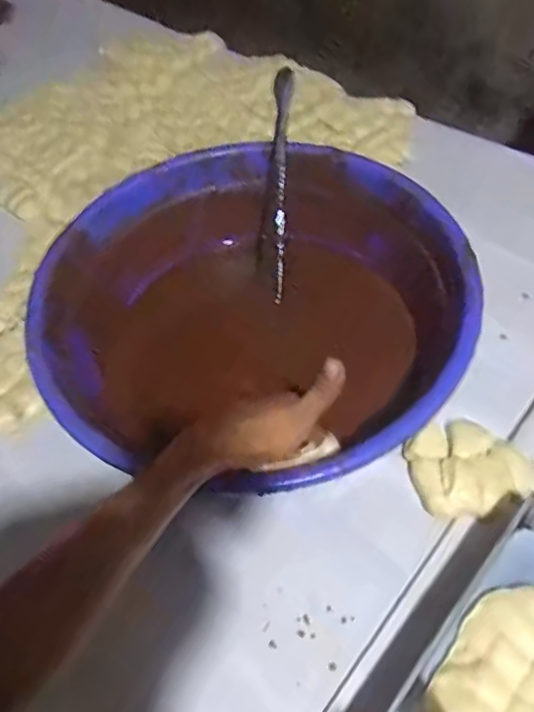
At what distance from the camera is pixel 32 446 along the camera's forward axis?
2.247ft

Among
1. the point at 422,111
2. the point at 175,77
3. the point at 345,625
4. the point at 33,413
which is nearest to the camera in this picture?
the point at 345,625

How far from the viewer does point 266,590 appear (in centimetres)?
52.9

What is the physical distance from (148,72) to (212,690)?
0.948m

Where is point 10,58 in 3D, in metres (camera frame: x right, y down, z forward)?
(-0.549, -0.635, 1.254)

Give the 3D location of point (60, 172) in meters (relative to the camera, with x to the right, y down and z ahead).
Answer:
(-0.317, -0.282, 0.901)

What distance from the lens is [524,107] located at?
3.611ft

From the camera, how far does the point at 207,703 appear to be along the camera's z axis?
488 millimetres

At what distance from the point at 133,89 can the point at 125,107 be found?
0.113 feet

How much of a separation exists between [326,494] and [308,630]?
12.5 centimetres

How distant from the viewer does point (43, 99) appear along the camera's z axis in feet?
3.113

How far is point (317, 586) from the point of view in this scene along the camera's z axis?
531mm

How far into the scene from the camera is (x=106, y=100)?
96.2 cm

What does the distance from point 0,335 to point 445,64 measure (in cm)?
95.7

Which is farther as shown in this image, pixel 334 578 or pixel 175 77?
pixel 175 77

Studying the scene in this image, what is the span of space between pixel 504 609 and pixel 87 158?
0.854 metres

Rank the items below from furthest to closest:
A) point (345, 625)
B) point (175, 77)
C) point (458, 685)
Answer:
point (175, 77) → point (345, 625) → point (458, 685)

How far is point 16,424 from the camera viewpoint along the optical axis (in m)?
0.661

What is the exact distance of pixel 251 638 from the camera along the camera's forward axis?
512 millimetres

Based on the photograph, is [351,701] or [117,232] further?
[117,232]

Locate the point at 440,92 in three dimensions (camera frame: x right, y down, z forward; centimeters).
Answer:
(34.8, -52.8, 116.4)

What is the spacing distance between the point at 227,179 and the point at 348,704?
0.554 m

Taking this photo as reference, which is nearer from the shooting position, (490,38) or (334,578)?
(334,578)
